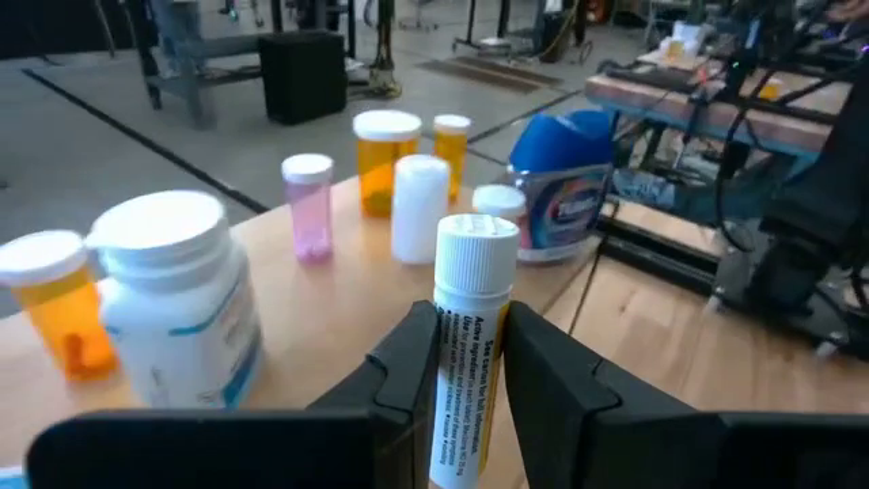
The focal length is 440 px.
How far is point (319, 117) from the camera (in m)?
3.15
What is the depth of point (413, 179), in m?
0.25
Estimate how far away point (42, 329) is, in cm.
17.2
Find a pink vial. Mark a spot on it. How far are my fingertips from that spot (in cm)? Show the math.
Where the fingertips would meet: pixel (478, 325), depth ≈ 11.0 cm
Pink vial: pixel (311, 204), depth ≈ 24.9 cm
Forward = object depth - fingertip depth = 24.9 - 11.0 = 13.9 cm
Right of the fingertips ≈ -8.1 cm
Down from the fingertips ≈ -4.4 cm
Straight-line distance = √(forward² + right² + down²) = √(13.9² + (-8.1)² + (-4.4)²) = 16.7 cm
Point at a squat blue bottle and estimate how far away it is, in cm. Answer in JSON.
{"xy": [570, 184], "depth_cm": 25.2}
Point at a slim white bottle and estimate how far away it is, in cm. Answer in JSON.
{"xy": [467, 319], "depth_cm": 10.0}
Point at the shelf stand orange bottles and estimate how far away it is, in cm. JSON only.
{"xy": [384, 155], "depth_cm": 29.4}
